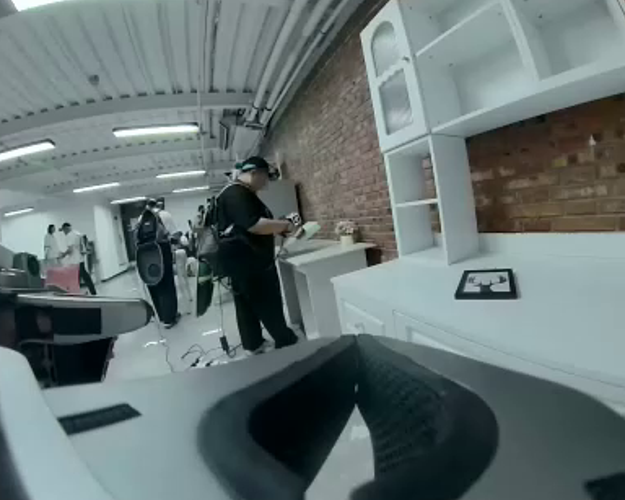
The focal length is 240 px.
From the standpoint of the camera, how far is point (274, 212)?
2.925 meters

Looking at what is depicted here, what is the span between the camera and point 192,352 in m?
2.077

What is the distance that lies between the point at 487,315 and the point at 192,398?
1.841 feet

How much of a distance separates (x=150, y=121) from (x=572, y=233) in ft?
15.660

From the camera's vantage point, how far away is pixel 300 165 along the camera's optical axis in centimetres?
288.0

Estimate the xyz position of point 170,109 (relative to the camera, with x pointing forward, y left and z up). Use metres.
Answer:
(2.837, 1.973, 1.775)

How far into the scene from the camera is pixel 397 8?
685mm

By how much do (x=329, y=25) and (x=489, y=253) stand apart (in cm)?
200.1

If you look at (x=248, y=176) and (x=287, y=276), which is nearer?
(x=248, y=176)

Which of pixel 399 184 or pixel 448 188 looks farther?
pixel 399 184

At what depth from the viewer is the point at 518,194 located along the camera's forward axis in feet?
2.468

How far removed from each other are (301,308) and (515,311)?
155.4 cm

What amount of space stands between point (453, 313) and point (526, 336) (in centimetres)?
17.6

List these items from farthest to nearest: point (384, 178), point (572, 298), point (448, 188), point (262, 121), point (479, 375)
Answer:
point (262, 121) → point (384, 178) → point (448, 188) → point (572, 298) → point (479, 375)

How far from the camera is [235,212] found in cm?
156.9

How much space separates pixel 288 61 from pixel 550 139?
2.230 m

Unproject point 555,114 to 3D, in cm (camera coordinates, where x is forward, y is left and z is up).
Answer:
(52.4, -84.6, 46.3)

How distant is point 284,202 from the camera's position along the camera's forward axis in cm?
298.8

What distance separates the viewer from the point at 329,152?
214.8 cm

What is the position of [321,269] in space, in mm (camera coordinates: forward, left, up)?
(1603, -56, -127)

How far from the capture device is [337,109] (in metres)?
1.874

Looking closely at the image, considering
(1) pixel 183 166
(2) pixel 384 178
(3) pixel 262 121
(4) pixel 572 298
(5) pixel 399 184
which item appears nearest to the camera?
(4) pixel 572 298

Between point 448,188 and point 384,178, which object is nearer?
point 448,188
